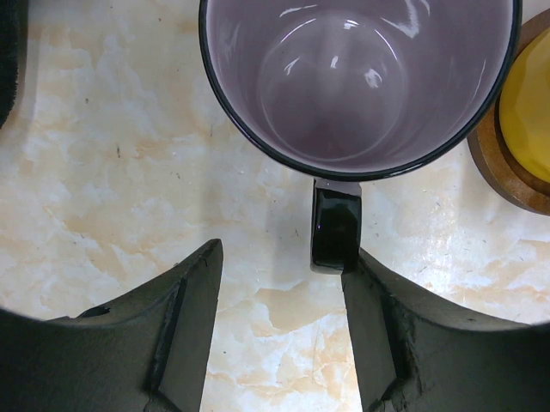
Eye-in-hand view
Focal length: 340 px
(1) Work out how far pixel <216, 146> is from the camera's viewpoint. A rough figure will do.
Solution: 19 cm
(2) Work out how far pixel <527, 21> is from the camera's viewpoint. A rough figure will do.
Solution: 17 cm
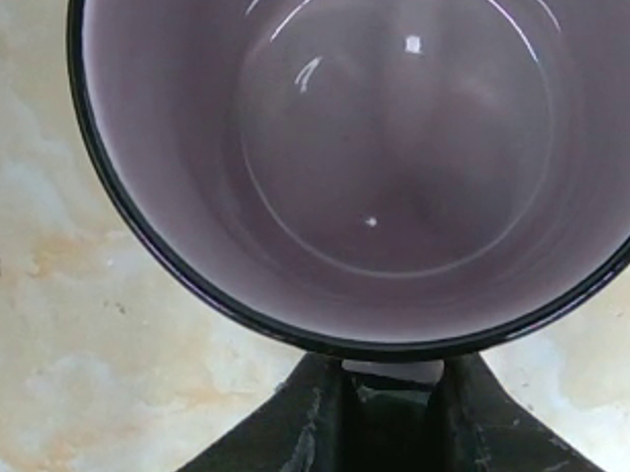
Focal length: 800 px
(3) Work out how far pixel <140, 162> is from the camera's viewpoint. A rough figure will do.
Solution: 12 cm
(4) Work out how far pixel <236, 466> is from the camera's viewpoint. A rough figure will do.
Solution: 9 cm
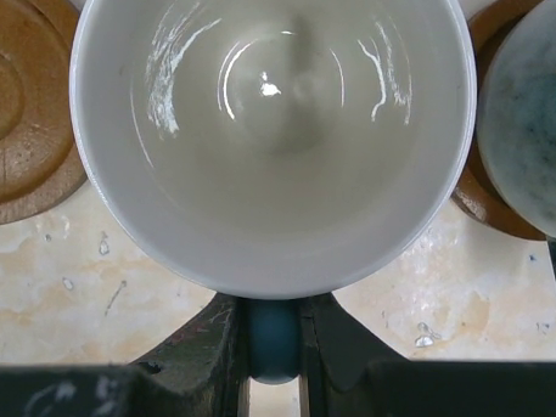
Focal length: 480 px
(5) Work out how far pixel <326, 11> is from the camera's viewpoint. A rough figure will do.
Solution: 13 cm
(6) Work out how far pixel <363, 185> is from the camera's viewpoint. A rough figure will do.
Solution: 12 cm
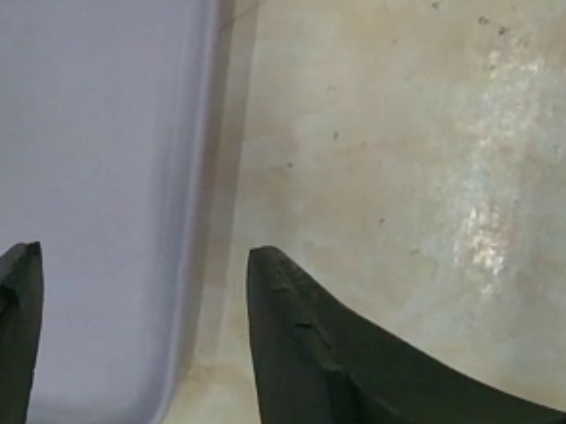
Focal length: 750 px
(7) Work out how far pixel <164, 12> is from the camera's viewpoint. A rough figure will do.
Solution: 20 cm
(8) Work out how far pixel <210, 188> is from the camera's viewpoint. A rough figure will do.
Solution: 21 cm
